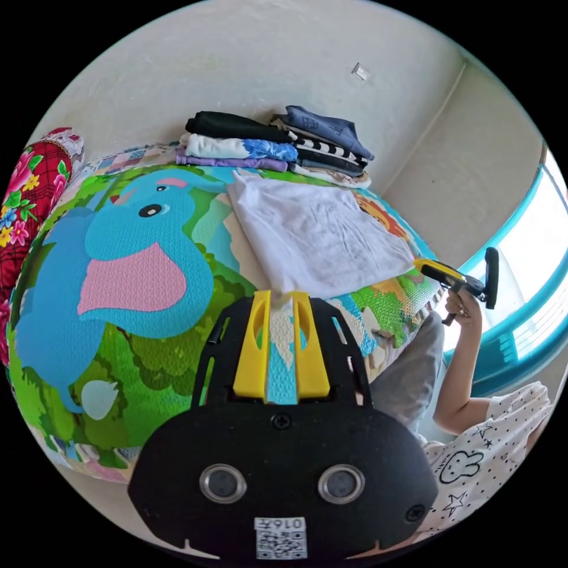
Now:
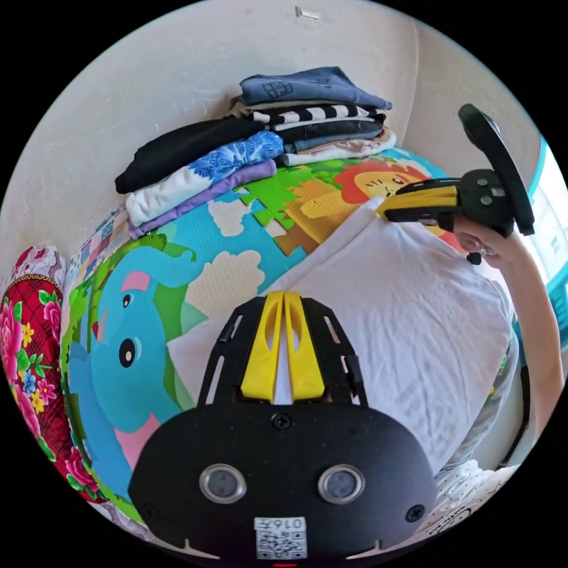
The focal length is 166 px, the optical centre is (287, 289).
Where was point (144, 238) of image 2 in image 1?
[183, 166]
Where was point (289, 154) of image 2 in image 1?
[296, 165]
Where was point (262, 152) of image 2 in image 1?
[284, 155]
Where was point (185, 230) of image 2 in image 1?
[218, 174]
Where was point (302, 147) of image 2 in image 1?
[306, 164]
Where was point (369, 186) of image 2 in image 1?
hidden
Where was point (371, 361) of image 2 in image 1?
[322, 242]
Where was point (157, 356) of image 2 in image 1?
[182, 214]
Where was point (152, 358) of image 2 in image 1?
[176, 215]
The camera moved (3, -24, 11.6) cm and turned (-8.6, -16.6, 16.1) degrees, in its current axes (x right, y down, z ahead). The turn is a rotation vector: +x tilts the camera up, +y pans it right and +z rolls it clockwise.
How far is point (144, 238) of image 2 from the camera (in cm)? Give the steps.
In image 1: (183, 166)
Lens distortion: too large to triangulate
Depth: about 31.7 cm
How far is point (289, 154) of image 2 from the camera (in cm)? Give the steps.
In image 1: (296, 165)
Lens distortion: too large to triangulate
Depth: about 37.0 cm
